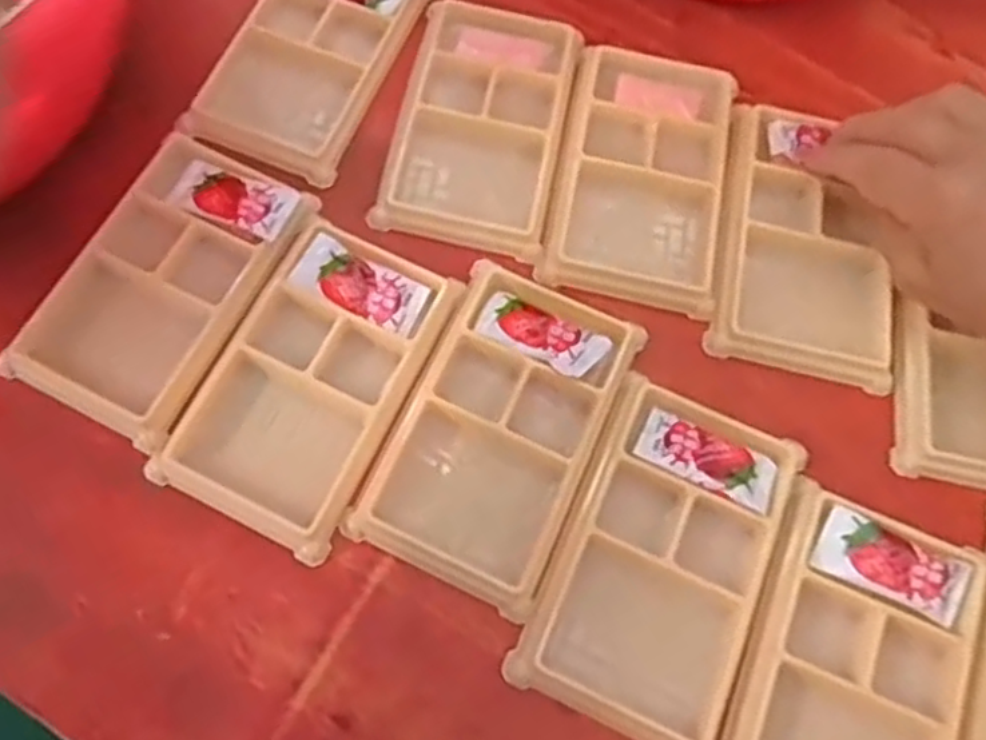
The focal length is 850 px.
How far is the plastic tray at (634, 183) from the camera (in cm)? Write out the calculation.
Edge pixels: (674, 60), (622, 298)
Physical size ≈ 11.6 cm
Apparent size = √((674 − 622)² + (298 − 60)²) = 244 px
Depth = focal length × physical size ÷ apparent size = 850 × 11.6 ÷ 244 = 40.4 cm
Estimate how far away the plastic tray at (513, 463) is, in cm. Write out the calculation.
Edge pixels: (573, 299), (434, 576)
Physical size ≈ 12.8 cm
Apparent size = √((573 − 434)² + (576 − 299)²) = 310 px
Depth = focal length × physical size ÷ apparent size = 850 × 12.8 ÷ 310 = 35.1 cm
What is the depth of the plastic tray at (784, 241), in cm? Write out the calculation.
Edge pixels: (799, 114), (799, 374)
Physical size ≈ 11.9 cm
Apparent size = 374 − 114 = 260 px
Depth = focal length × physical size ÷ apparent size = 850 × 11.9 ÷ 260 = 38.9 cm
